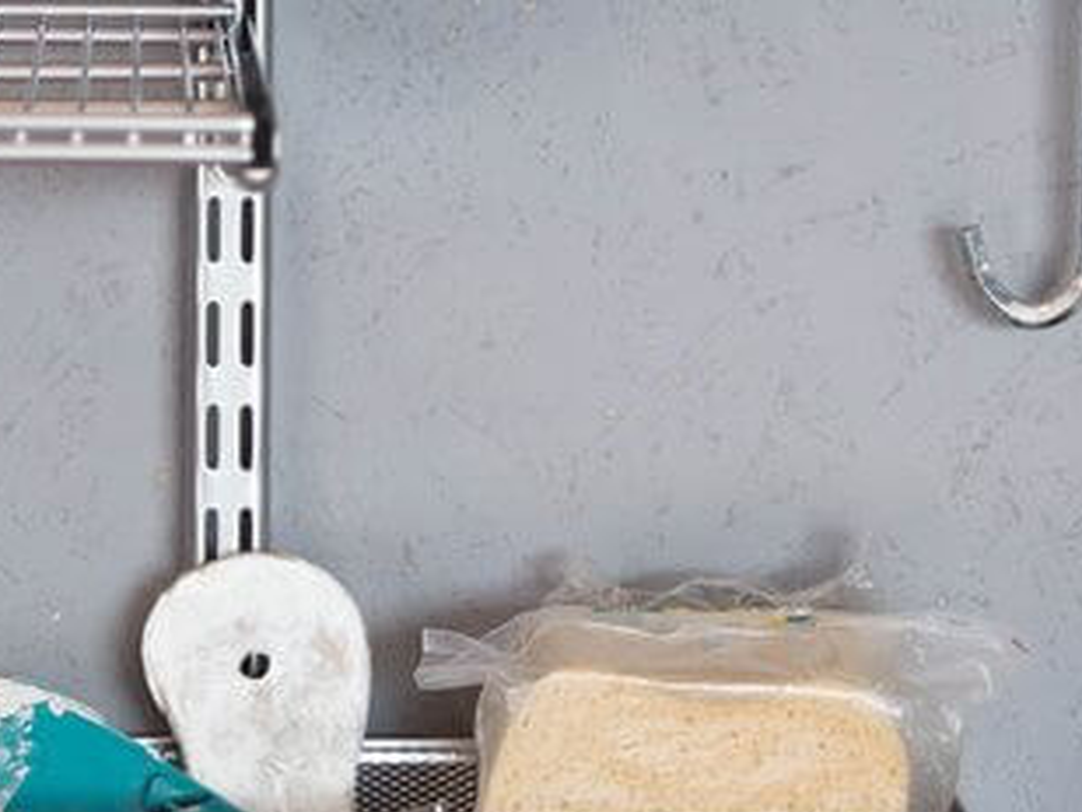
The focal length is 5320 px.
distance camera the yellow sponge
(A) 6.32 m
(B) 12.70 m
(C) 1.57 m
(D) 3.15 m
C
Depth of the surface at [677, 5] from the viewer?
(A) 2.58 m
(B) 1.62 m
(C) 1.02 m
B
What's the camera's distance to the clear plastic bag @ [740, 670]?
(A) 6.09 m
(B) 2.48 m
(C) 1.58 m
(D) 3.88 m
C
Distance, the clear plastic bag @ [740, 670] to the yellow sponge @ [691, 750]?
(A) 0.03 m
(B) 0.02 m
A
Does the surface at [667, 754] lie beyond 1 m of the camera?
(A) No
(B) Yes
B
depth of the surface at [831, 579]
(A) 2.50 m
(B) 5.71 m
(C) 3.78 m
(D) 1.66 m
D
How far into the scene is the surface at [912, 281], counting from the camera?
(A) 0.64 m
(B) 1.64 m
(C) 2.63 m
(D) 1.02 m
B
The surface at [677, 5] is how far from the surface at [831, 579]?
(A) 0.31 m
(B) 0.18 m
B
